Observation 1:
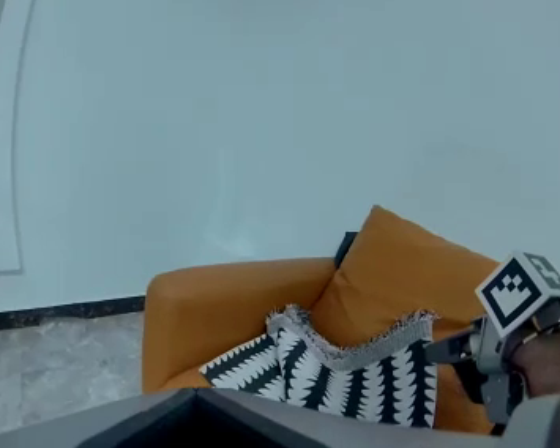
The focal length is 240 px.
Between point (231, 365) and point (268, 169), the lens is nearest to point (231, 365).
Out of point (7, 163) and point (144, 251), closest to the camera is point (7, 163).
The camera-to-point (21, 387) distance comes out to 331 mm.
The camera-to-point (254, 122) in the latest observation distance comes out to 1131 mm.
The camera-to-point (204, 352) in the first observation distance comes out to 395 mm.
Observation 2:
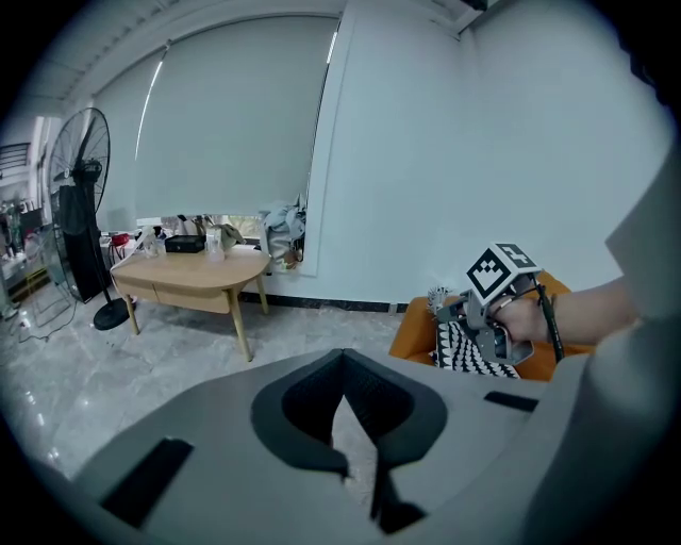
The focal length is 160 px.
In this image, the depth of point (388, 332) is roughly 1079 mm.
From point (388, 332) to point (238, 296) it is 1170 mm.
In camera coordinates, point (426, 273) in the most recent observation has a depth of 1166 mm.
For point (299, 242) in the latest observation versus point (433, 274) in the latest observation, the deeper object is point (433, 274) in the latest observation.
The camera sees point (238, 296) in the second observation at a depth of 1141 mm.
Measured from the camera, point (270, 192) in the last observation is 1008 mm away.
